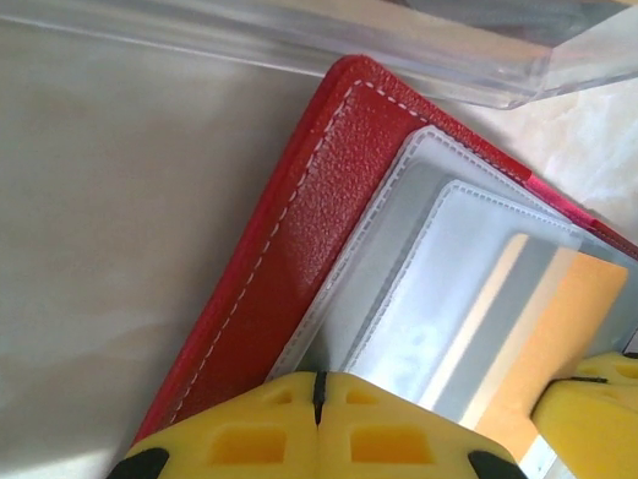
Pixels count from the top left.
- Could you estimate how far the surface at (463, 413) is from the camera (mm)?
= 123
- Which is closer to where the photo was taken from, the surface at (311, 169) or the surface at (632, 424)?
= surface at (311, 169)
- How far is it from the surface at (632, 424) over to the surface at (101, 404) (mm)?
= 122
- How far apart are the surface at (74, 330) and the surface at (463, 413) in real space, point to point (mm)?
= 93
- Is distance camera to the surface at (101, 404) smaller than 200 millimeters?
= yes
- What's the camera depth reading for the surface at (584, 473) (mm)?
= 128
